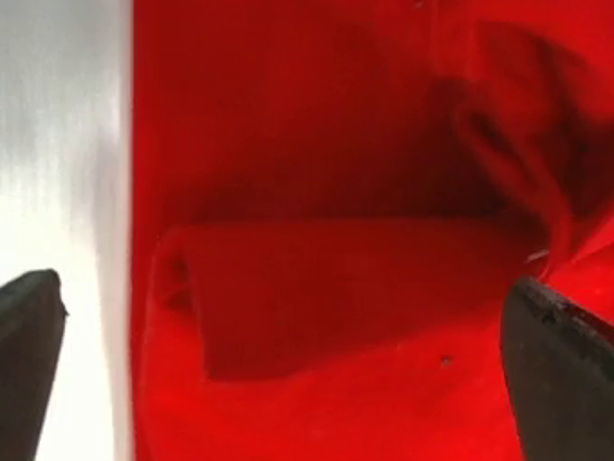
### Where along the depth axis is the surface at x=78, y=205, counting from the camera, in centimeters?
Roughly 18 centimeters.

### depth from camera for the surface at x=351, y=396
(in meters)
Roughly 0.23 meters.

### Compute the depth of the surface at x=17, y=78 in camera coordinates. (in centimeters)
Roughly 16 centimeters.

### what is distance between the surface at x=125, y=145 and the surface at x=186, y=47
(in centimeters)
Roughly 3 centimeters.

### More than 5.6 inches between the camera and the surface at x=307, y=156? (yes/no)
Yes.

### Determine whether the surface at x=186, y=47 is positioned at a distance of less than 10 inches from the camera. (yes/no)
Yes.

